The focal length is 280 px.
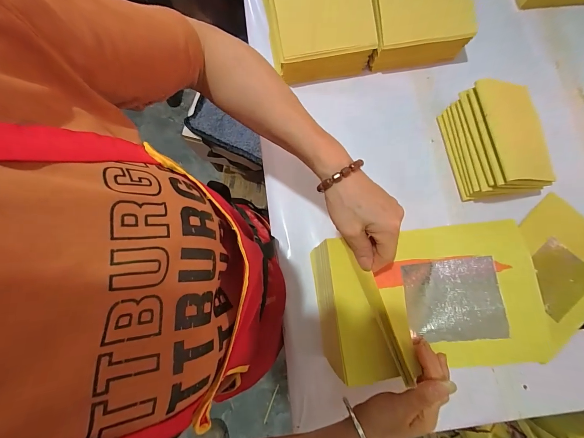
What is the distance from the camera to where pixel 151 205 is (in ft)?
0.552

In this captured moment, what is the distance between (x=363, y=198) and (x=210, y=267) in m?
0.147

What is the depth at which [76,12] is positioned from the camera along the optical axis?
17.9 centimetres

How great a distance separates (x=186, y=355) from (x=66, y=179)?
0.118 meters

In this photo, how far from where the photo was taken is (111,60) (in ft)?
0.646

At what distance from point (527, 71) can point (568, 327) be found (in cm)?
56.1

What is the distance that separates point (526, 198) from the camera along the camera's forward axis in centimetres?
47.9

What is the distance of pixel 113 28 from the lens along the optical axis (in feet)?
0.642

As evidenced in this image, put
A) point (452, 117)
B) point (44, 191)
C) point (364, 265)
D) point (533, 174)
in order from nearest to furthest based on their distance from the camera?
point (44, 191)
point (364, 265)
point (533, 174)
point (452, 117)

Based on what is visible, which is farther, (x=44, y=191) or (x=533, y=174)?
(x=533, y=174)

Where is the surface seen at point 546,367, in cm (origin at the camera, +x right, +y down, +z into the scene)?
(38.0, 22.2, 42.0)

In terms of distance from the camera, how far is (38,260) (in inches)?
5.05

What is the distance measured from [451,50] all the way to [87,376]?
66.1cm

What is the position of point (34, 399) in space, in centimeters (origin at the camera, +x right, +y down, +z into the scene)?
(-11.0, 7.7, 12.0)

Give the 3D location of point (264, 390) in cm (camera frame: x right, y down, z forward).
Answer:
(-11.7, 73.6, 120.7)

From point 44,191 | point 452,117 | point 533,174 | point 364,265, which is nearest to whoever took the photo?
point 44,191

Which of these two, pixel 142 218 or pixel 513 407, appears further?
pixel 513 407

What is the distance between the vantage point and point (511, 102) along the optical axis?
1.373 feet

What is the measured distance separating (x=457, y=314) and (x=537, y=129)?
12.22 inches

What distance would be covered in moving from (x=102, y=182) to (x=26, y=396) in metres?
0.102

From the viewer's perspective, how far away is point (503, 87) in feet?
1.373

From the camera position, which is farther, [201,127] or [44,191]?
[201,127]

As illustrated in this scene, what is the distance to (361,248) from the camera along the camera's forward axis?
0.278 meters
